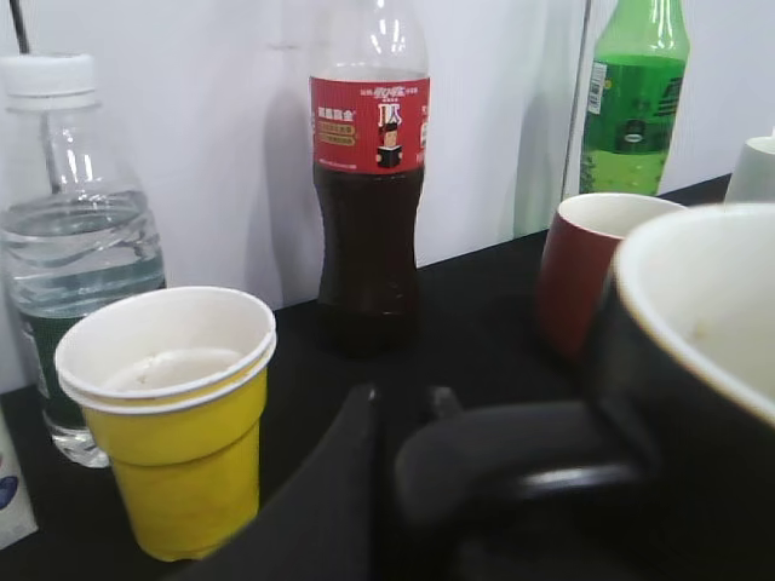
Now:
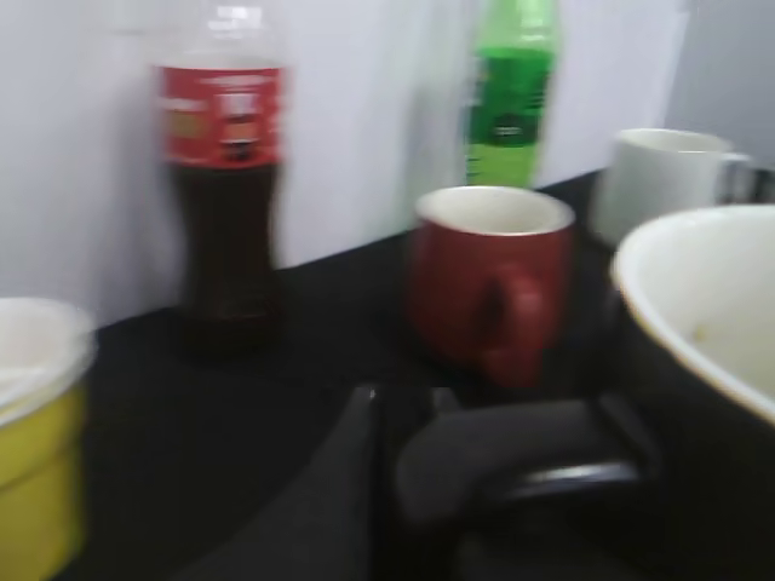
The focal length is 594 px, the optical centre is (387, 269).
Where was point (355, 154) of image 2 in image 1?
[474, 161]
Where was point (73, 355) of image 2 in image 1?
[265, 339]
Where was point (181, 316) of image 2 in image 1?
[322, 311]
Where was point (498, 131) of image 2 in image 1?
[623, 138]
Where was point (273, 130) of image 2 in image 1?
[420, 138]
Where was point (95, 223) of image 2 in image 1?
[247, 224]
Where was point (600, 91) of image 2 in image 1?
[716, 96]
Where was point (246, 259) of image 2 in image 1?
[387, 259]
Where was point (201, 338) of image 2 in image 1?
[342, 331]
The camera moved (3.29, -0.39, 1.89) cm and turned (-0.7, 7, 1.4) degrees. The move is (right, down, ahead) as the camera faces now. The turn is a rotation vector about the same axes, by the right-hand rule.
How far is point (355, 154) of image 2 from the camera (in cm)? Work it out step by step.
In image 1: (474, 161)
Lens distortion: small
With the camera's turn undone = (474, 161) rotated by (0.7, -7, -1.4) degrees = (398, 153)
Disparity in x = 398 − 355 = 43 px
Pixels from centre = 398 − 387 = 11 px
Depth = (focal length × move right − pixels from centre × move ahead) / disparity = (594 × 3.29 − 11 × 1.89) / 43 = (1954.26 − 20.79) / 43 = 1933.47 / 43 = 45.0 cm
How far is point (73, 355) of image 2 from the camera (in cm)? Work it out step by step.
In image 1: (265, 339)
Lens distortion: small
With the camera's turn undone = (265, 339) rotated by (0.7, -7, -1.4) degrees = (189, 338)
Disparity in x = 189 − 73 = 116 px
Pixels from centre = 189 − 387 = -198 px
Depth = (focal length × move right − pixels from centre × move ahead) / disparity = (594 × 3.29 − (-198) × 1.89) / 116 = (1954.26 − (-374.22)) / 116 = 2328.48 / 116 = 20.1 cm
